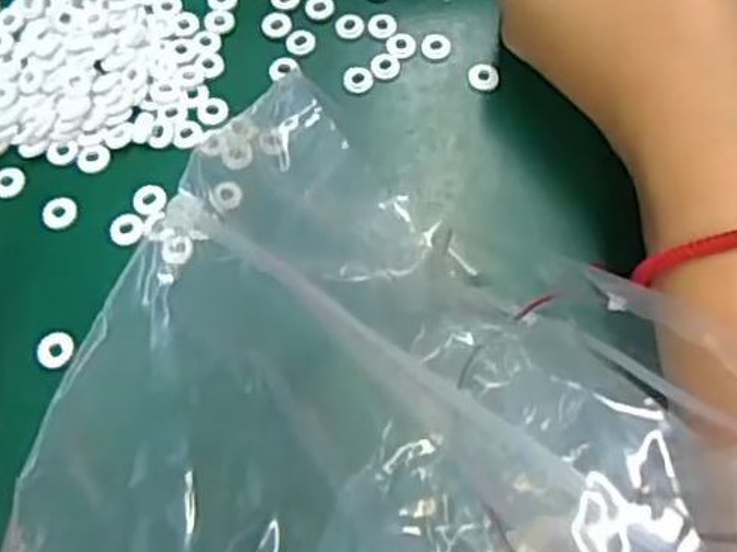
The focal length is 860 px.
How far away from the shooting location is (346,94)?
0.303 metres

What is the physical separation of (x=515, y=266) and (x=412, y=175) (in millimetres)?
48

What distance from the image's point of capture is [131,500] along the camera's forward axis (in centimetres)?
16.0

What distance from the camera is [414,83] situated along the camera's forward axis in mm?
304

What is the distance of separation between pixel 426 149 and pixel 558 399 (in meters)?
0.095

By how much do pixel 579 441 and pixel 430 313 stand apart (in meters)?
0.057

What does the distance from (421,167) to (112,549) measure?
6.77 inches

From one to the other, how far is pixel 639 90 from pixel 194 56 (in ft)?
0.526

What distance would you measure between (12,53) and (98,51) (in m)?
0.030

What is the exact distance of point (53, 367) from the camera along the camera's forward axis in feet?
0.895

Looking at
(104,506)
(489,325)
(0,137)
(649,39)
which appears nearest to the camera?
(104,506)

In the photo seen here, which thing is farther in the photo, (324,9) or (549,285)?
(324,9)

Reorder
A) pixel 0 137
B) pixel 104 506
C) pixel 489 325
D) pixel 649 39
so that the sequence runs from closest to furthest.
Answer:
1. pixel 104 506
2. pixel 649 39
3. pixel 489 325
4. pixel 0 137

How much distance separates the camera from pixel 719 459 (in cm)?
20.0

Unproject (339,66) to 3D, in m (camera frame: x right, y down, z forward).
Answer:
(-0.011, -0.077, 0.307)

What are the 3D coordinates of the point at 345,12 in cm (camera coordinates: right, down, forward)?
(-0.9, -9.9, 31.1)

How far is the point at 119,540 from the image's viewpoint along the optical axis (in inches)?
6.20

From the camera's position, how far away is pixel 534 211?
0.928 feet

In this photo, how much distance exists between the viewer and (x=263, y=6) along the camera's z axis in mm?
313

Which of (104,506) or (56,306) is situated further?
(56,306)

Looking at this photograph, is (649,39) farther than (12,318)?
No

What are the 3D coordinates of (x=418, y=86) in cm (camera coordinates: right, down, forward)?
(1.8, -6.9, 30.4)

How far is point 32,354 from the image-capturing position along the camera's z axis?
276mm
